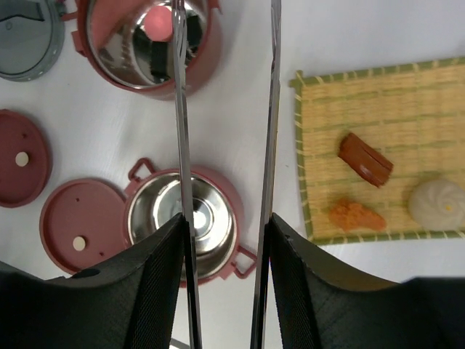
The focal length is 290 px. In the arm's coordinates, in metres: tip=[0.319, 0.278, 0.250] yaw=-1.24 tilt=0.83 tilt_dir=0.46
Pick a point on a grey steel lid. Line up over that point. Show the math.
Grey steel lid: pixel (31, 25)
Going straight down, the gripper lands at: (252, 182)
Gap right in the image: about -0.305 m
Gap up in the image: about 0.215 m
Image right, in the arm's axes = (cos(yaw), sin(yaw)) = (cos(-1.24), sin(-1.24)) = (0.325, -0.946)
Image up, in the arm's axes = (-sin(yaw), cos(yaw)) = (0.946, 0.325)
Move = gap right * image right + gap up * image up = -0.305 * (0.325, -0.946) + 0.215 * (0.946, 0.325) = (0.104, 0.358) m
Goal = tip + move = (0.319, 0.278) + (0.104, 0.358) = (0.423, 0.636) m
Length of the move = sqrt(0.104^2 + 0.358^2) = 0.373 m
Lined up before the move (within 0.02 m)? 0.373 >= 0.02, so no
